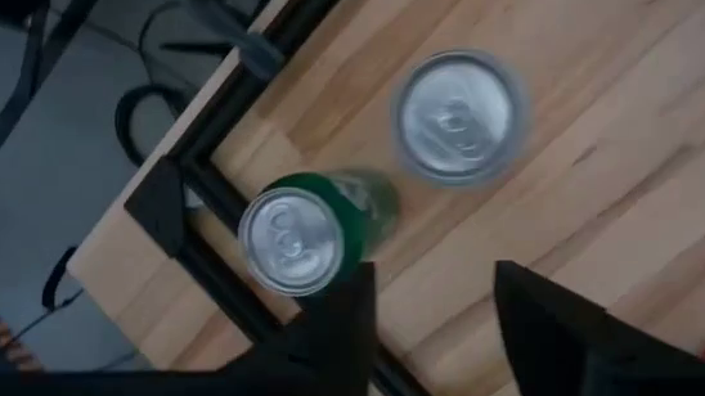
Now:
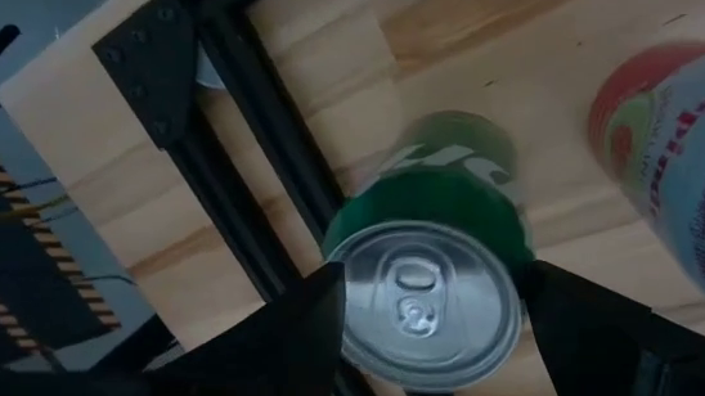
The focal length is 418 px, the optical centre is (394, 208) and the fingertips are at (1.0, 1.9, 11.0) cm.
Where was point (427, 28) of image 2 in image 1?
[313, 129]
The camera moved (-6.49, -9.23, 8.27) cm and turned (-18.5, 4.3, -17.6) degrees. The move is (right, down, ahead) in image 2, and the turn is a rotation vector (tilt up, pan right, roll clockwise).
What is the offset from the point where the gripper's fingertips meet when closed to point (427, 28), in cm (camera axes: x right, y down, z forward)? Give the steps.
In image 1: (313, 129)
Lens distortion: small
Corrected for the turn = (313, 129) rotated by (18.5, -4.3, 17.6) degrees = (322, -57)
Disparity in x = 322 − 427 = -105 px
Pixels from centre = 322 − 394 = -72 px
Depth = (focal length × move right − pixels from centre × move ahead) ÷ disparity = (418 × (-6.49) − (-72) × 8.27) ÷ (-105) = (-2712.82 − (-595.44)) ÷ (-105) = -2117.38 ÷ (-105) = 20.2 cm
Right of the camera = (x − centre x) × depth ÷ focal length = (427 − 394) × 20.2 ÷ 418 = 1.6 cm
Down from the camera = (y − centre y) × depth ÷ focal length = (28 − 208) × 20.2 ÷ 418 = -8.7 cm
Offset = (right, down, depth) − fingertips = (1.6, -8.7, 20.2) − (1.0, 1.9, 11.0) = (0.6, -10.6, 9.2) cm
Would closing now pinch that exact spot? no
